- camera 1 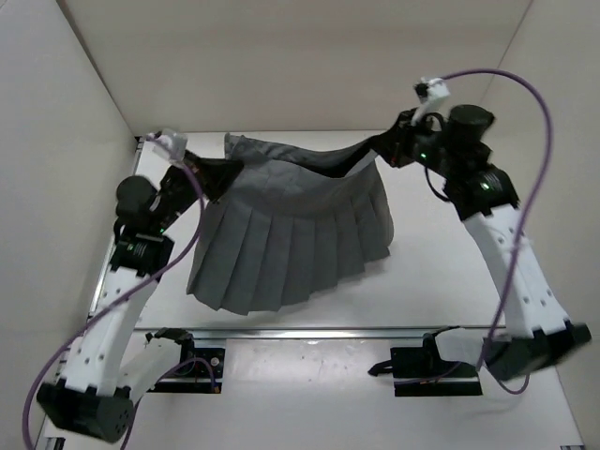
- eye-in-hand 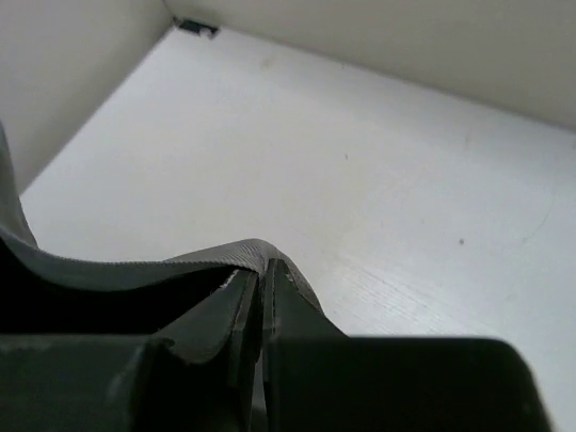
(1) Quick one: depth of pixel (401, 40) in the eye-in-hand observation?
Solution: 0.614 meters from the camera.
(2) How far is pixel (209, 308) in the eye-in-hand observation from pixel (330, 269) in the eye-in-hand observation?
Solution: I'd say 0.471 meters.
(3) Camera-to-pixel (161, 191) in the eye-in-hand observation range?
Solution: The depth is 0.690 meters.
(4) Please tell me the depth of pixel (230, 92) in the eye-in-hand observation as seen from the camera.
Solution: Around 0.760 meters.
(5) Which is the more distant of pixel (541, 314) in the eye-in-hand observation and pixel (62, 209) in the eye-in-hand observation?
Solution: It's pixel (62, 209) in the eye-in-hand observation.
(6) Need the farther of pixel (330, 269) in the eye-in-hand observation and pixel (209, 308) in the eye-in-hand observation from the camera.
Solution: Probably pixel (330, 269) in the eye-in-hand observation.
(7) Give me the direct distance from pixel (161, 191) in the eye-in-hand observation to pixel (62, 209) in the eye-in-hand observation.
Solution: I get 0.195 meters.
